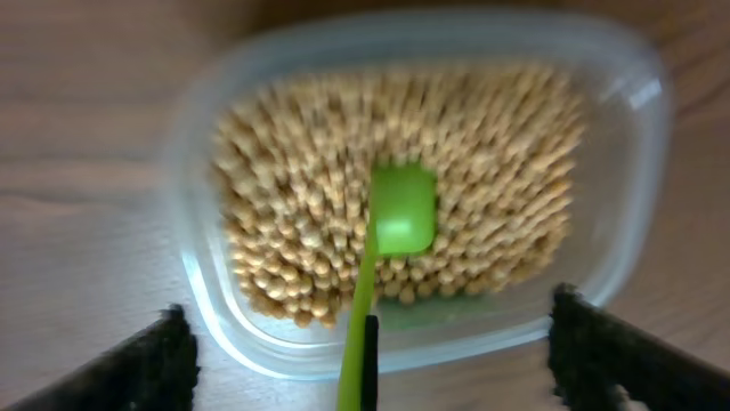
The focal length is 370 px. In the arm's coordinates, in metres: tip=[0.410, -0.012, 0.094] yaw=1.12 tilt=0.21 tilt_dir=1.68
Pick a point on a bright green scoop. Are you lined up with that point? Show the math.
Bright green scoop: at (402, 230)
Going straight down, the gripper lands at: (339, 256)
Offset right in the picture ≈ 0.024 m
Offset up in the picture ≈ 0.010 m
Picture right, in the arm's axes = (cos(yaw), sin(yaw)) = (cos(1.12), sin(1.12)) = (0.436, 0.900)
Picture up, in the arm's axes = (-sin(yaw), cos(yaw)) = (-0.900, 0.436)
Move = offset right · picture right + offset up · picture up = 0.024 · (0.436, 0.900) + 0.010 · (-0.900, 0.436) = (0.001, 0.026) m
New position = tip + move = (0.410, -0.012) + (0.001, 0.026) = (0.411, 0.014) m
Length of the move = √(0.001² + 0.026²) = 0.026 m
Lined up (within 0.02 m)? 0.026 ≥ 0.02, so no
